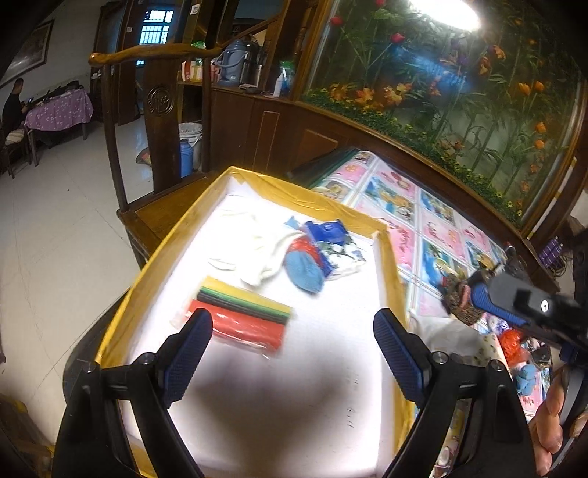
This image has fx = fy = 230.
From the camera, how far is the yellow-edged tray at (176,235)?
18.7 centimetres

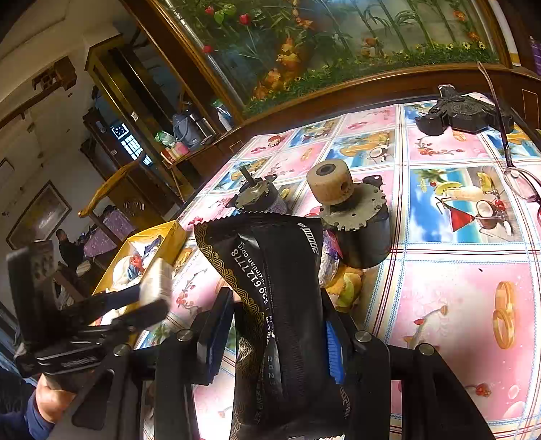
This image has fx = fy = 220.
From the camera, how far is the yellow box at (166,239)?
38.9 centimetres

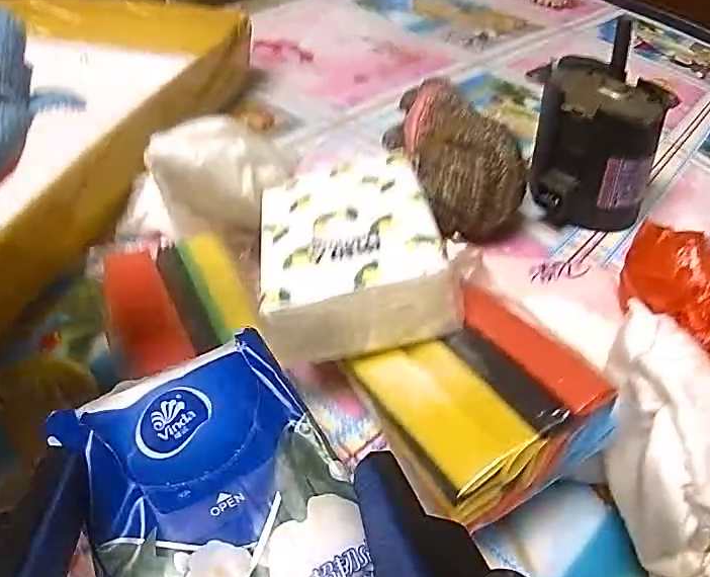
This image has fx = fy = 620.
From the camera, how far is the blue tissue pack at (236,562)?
10.7 centimetres

